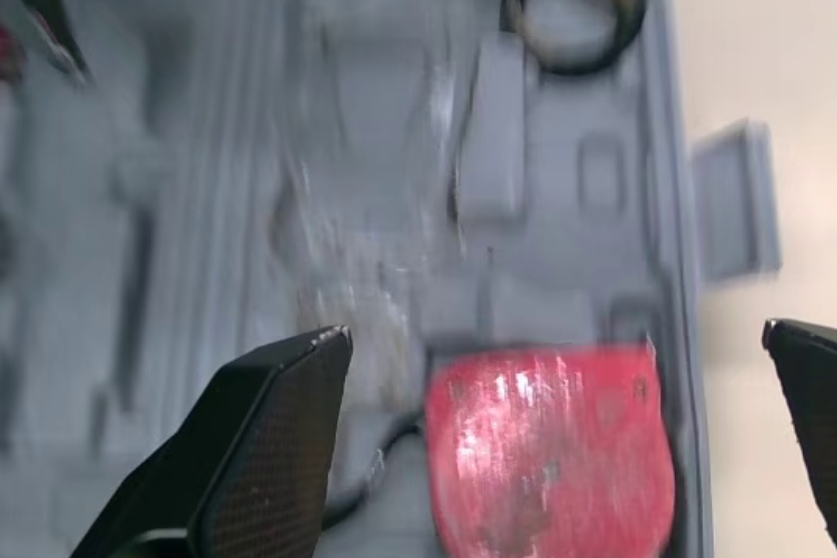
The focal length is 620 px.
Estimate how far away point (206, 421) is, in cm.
6.6
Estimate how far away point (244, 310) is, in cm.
16.3
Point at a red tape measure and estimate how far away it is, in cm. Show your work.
Location: (552, 465)
Edge pixels: (430, 485), (672, 470)
Size in pixels = √((672 - 430)² + (485 - 470)²) = 242 px
Real size ≈ 5.9 cm
Depth = focal length · real size / size in pixels = 620 · 5.9 / 242 = 15.1 cm
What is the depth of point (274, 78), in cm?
18.1
